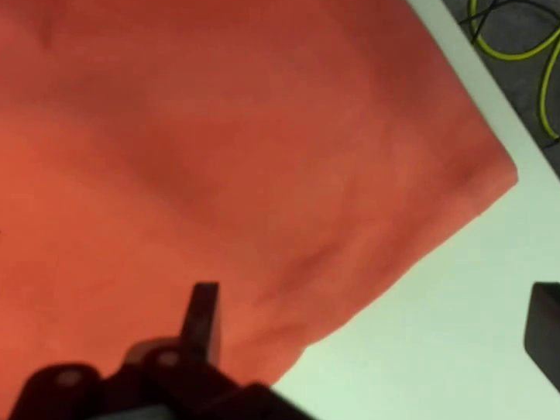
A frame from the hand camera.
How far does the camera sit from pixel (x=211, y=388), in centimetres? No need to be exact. The depth is 10 centimetres.
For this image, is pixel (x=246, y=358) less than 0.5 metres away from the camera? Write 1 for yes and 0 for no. 1
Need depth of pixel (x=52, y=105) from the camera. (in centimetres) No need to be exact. About 16 centimetres from the camera.
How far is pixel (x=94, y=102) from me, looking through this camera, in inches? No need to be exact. I'd say 7 inches.
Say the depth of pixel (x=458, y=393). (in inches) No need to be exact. About 11 inches.
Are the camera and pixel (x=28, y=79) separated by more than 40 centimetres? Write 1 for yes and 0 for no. 0
